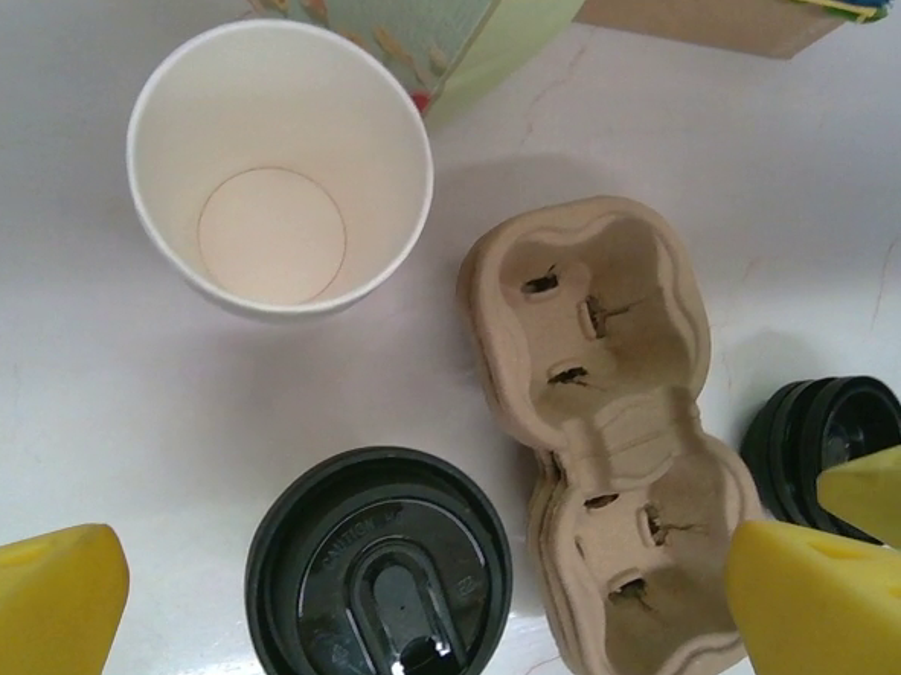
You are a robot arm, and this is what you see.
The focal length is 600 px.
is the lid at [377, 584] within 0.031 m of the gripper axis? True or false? false
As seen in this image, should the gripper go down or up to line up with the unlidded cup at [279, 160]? up
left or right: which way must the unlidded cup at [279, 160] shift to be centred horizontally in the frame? right
